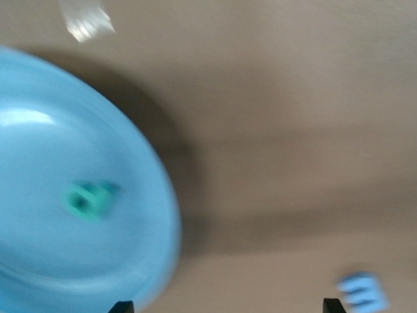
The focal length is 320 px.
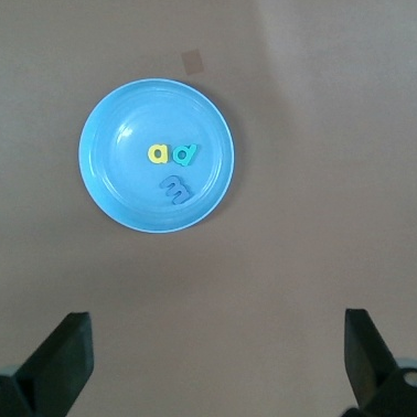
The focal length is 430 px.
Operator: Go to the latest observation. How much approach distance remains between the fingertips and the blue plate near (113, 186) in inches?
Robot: 16 in
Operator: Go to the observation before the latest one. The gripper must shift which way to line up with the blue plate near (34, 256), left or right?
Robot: Left
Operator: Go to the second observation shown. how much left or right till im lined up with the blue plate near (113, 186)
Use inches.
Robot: Left 7 in
